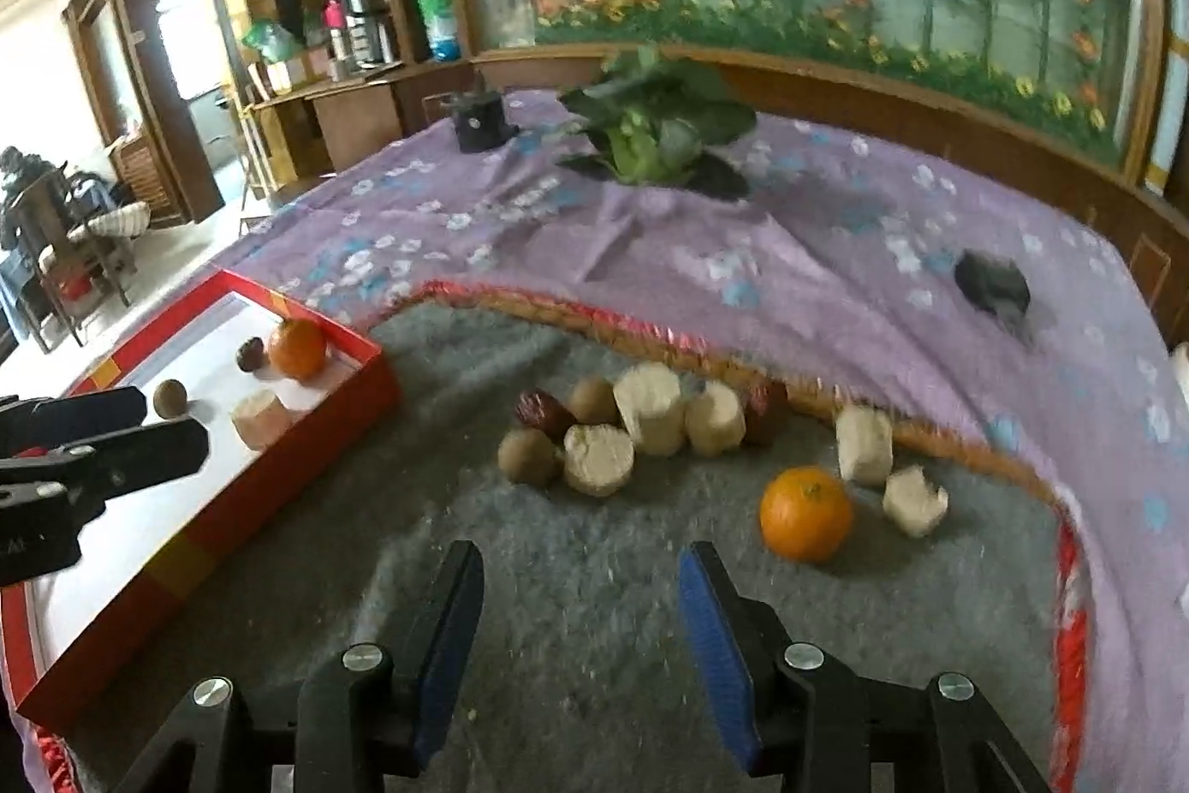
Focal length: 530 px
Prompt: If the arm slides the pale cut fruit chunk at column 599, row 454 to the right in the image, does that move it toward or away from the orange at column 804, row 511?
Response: toward

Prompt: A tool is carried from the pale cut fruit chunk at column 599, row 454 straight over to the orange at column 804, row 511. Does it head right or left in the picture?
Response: right

